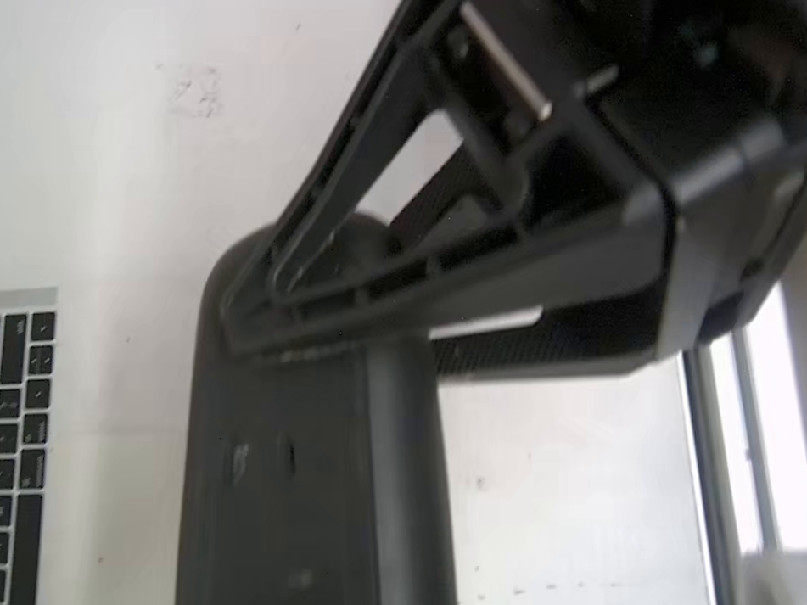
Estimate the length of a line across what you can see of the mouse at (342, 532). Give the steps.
Actual size ~ 5.4 cm
Opposite edges: (180, 532), (451, 532)
Apparent size = 451 - 180 = 271 px
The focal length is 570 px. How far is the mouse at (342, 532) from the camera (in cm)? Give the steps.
Distance = focal length * actual size / apparent size = 570 * 5.4 / 271 = 11.4 cm
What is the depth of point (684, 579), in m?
0.278
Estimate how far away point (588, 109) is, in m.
0.087
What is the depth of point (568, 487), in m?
0.294
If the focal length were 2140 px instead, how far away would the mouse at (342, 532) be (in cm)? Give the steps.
Distance = focal length * actual size / apparent size = 2140 * 5.4 / 271 = 42.6 cm
